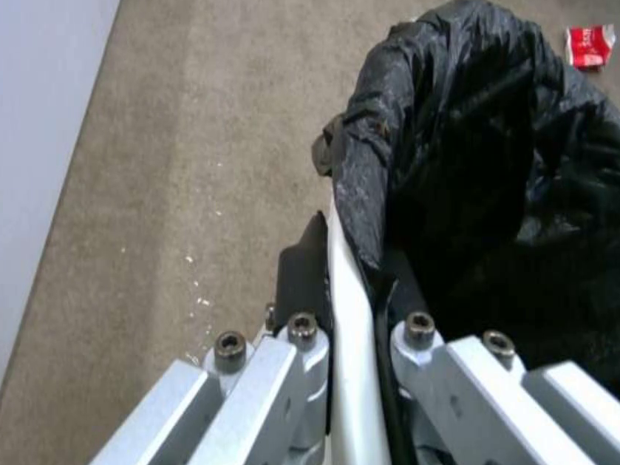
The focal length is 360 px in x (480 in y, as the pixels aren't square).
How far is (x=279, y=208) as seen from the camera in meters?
0.559

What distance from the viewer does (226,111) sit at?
63.7 cm

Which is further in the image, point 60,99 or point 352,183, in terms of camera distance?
point 60,99

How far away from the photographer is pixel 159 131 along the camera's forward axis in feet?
1.922

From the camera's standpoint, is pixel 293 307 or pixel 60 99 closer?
pixel 293 307

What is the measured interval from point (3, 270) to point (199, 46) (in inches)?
18.46

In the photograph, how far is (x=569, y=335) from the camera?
0.659ft

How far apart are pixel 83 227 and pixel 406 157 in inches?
18.87

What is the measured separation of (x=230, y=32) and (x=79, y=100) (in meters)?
0.322

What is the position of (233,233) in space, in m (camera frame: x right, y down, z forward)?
(-0.111, 0.001, 0.524)

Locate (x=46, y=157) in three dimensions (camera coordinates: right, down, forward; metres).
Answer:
(-0.332, -0.070, 0.445)

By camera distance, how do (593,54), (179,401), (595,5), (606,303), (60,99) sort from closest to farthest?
1. (179,401)
2. (606,303)
3. (60,99)
4. (593,54)
5. (595,5)

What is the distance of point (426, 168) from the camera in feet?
0.557

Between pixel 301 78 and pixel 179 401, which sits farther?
pixel 301 78

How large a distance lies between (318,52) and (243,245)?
0.410 metres

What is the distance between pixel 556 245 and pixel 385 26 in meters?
0.776

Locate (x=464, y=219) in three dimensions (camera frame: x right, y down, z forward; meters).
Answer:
(0.084, -0.005, 0.197)

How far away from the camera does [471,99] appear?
0.164 meters

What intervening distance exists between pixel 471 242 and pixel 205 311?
349 millimetres

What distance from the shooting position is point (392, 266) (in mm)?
114

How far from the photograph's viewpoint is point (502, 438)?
63 millimetres

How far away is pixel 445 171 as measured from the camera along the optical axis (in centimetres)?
17.9

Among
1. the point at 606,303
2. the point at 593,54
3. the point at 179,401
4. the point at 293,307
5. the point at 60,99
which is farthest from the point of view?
the point at 593,54
